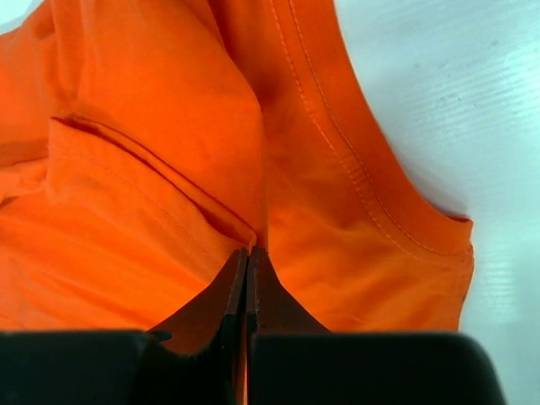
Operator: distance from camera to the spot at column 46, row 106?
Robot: approximately 249 mm
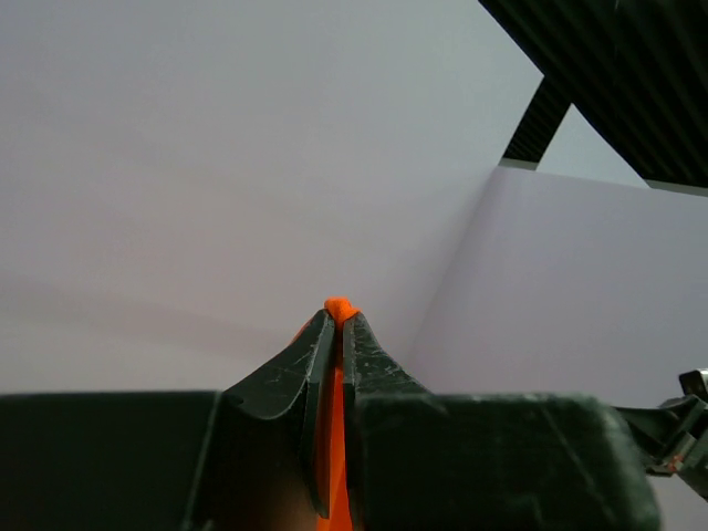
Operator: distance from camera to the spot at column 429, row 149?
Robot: approximately 1098 mm
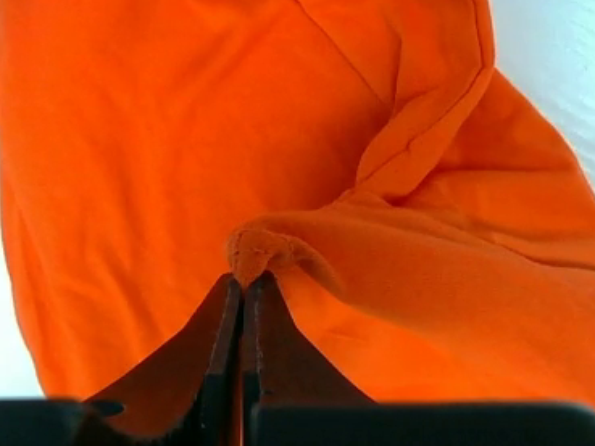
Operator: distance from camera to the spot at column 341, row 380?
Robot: approximately 86 mm
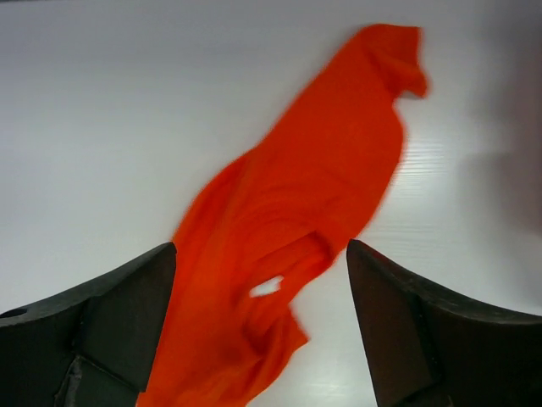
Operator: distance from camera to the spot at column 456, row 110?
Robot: approximately 370 mm
